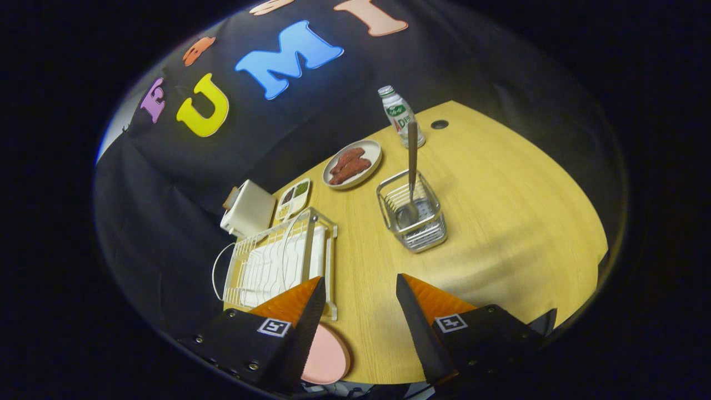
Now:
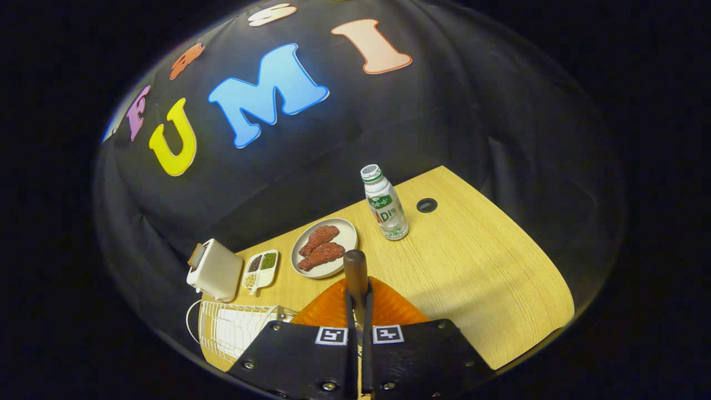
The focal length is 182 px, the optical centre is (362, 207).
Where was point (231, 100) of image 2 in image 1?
[258, 65]
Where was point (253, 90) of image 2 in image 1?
[277, 55]
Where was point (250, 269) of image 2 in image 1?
[283, 202]
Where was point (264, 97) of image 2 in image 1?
[288, 59]
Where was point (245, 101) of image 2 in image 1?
[272, 64]
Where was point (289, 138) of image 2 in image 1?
[313, 86]
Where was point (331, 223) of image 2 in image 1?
[357, 145]
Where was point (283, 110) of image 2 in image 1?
[306, 66]
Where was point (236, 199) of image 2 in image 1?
[268, 143]
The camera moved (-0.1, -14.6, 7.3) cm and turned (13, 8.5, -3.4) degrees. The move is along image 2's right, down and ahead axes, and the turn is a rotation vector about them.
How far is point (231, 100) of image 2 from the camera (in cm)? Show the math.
Same point in image 1: (258, 65)
Lens distortion: too large to triangulate
Depth ≈ 35.7 cm
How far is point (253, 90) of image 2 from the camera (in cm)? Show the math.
Same point in image 1: (277, 55)
Lens distortion: too large to triangulate
Depth ≈ 36.2 cm
